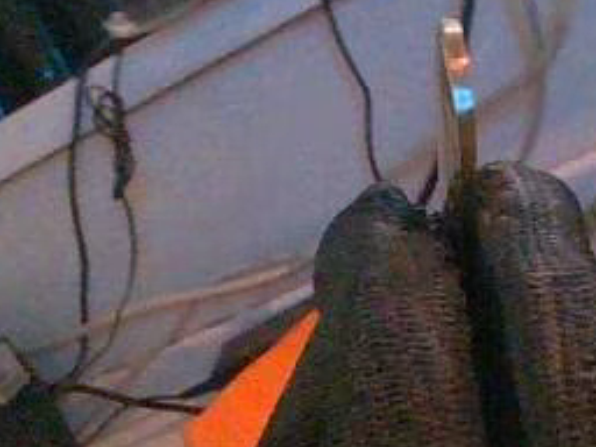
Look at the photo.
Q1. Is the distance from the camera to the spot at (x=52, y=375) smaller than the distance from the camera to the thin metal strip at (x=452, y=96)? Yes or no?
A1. No

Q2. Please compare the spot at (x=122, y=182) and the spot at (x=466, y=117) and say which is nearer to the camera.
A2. spot at (x=466, y=117)

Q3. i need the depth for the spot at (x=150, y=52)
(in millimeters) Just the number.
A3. 593

